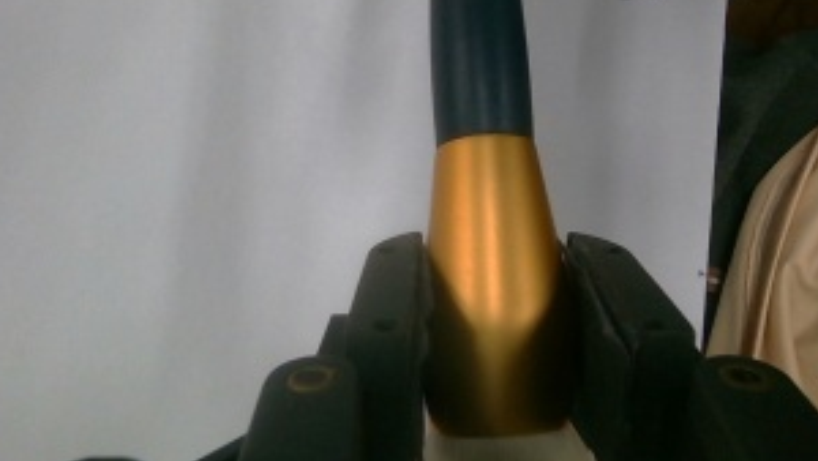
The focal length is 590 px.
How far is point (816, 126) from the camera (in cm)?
30.6
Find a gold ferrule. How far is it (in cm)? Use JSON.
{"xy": [500, 366], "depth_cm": 8.1}
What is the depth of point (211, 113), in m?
0.183
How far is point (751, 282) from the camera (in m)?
0.285
